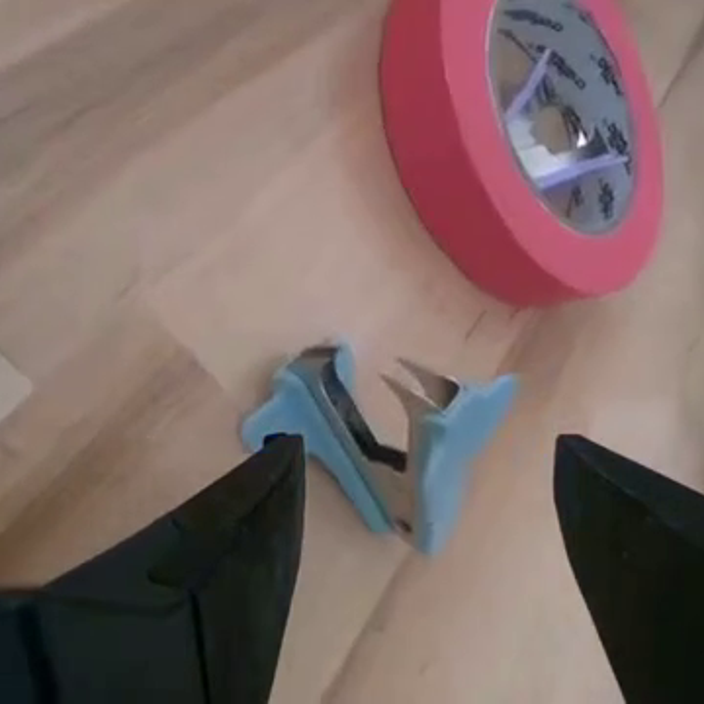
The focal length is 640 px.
Input: If the true camera distance of the light-blue staple remover were mistakenly recorded as the distance of the red roll, would the recorded value for the red roll be too high or too low?
Output: too low
Input: Say someone nudges the red roll straight toward the middle of the picture. Would it slide right or left?
Output: left
Input: If the two objects were actually the same size, which would look bigger in the image, the light-blue staple remover or the red roll?
Output: the light-blue staple remover
